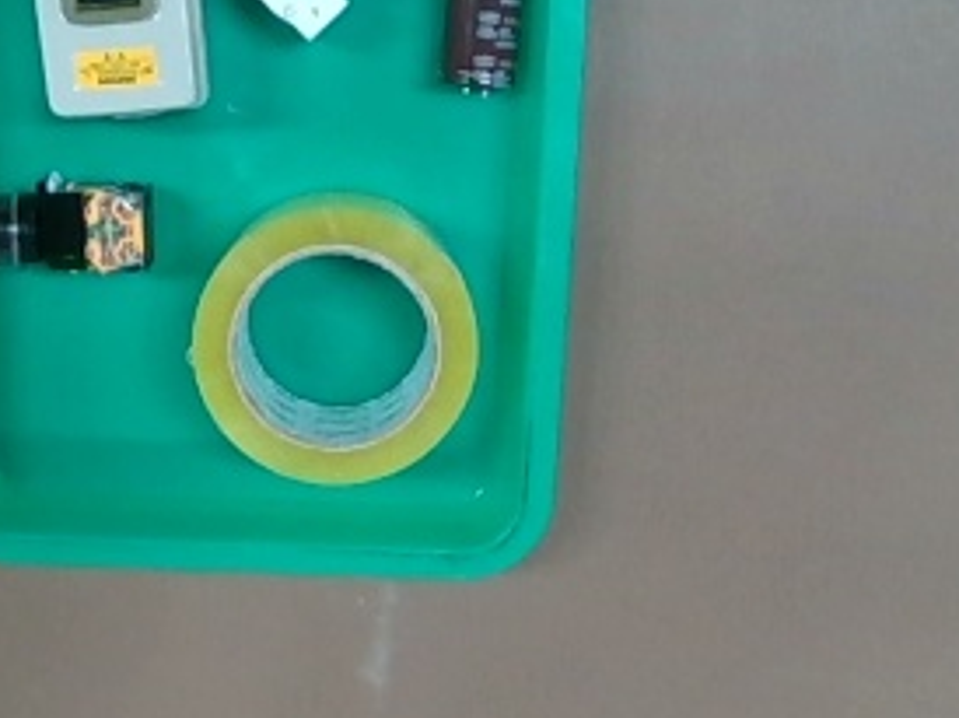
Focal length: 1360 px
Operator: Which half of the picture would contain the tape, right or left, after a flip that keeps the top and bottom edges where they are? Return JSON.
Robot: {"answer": "right"}
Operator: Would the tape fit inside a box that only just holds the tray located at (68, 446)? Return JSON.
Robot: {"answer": "yes"}
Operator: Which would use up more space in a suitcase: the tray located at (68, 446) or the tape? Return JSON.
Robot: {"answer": "the tray"}
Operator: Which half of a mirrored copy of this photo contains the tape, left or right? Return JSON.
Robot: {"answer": "right"}
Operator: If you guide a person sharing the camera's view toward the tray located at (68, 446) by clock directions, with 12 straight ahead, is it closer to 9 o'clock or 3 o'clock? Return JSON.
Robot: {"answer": "9 o'clock"}
